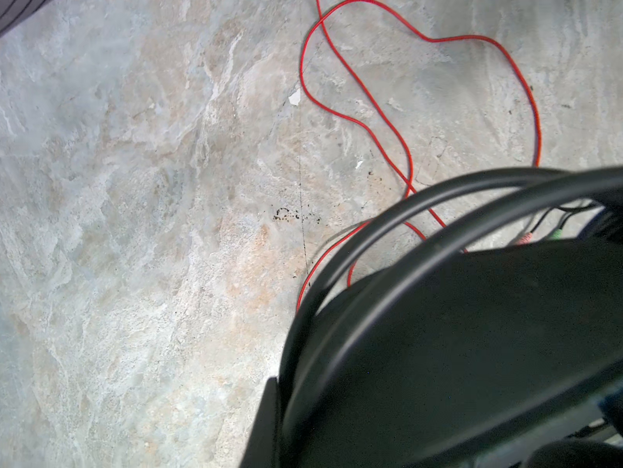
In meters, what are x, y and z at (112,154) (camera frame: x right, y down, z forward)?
(-0.267, -0.099, 0.326)

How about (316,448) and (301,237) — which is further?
(301,237)

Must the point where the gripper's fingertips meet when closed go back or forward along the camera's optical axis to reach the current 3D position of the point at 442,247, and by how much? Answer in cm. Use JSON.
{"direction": "back", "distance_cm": 3.2}

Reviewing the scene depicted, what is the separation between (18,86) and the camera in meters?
0.33

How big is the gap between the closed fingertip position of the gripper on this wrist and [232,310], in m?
0.24

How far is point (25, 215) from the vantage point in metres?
0.32

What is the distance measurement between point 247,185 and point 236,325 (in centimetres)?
16.1

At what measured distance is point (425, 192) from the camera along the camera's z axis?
8.1cm

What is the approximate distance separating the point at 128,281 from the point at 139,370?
4.12 inches

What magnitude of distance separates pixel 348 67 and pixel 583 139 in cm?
27.6

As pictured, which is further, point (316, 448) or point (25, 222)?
point (25, 222)

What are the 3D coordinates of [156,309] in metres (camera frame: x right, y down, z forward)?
(-0.196, 0.089, 0.310)

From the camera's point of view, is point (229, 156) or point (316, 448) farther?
point (229, 156)

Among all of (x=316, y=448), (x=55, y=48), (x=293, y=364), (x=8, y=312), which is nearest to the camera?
(x=316, y=448)

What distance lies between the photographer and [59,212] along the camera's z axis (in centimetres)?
31.8

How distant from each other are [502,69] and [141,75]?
0.45m

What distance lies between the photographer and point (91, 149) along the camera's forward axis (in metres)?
0.33

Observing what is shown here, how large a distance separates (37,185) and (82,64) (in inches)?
6.63

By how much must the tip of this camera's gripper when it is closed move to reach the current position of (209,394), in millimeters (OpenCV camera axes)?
(-114, 128, 210)

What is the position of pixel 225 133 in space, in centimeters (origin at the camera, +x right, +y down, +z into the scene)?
(-11.2, -12.0, 33.0)

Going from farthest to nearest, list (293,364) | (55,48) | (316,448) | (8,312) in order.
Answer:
(55,48)
(8,312)
(293,364)
(316,448)

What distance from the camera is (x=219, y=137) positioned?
33.0 centimetres

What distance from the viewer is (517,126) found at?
0.33m

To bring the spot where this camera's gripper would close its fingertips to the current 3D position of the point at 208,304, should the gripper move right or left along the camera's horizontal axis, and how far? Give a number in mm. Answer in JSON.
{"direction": "left", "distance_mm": 118}

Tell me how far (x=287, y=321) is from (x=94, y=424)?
274mm

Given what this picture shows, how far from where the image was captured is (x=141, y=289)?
1.022 ft

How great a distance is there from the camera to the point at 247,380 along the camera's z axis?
0.997 ft
